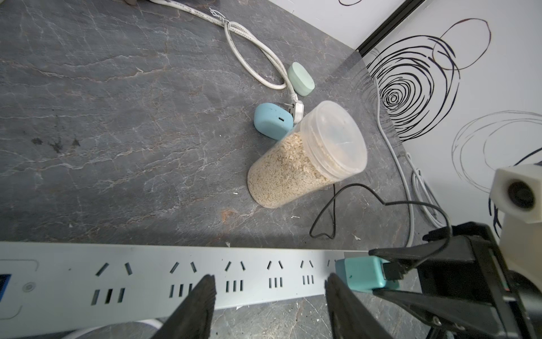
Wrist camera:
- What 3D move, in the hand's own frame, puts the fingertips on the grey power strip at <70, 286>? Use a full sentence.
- Seen from the gripper's frame, the fingertips reach the grey power strip at <70, 286> by moving 116 mm to the left, 18 mm down and 8 mm forward.
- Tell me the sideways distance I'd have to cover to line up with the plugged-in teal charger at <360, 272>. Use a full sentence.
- I need to move sideways to line up with the plugged-in teal charger at <360, 272>, and the move is 92 mm to the right.
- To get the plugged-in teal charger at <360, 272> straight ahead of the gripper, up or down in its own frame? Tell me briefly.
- The gripper should go down.
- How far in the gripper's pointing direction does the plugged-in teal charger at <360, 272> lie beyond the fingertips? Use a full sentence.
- The approach-axis offset between the TCP and the plugged-in teal charger at <360, 272> is 67 mm.
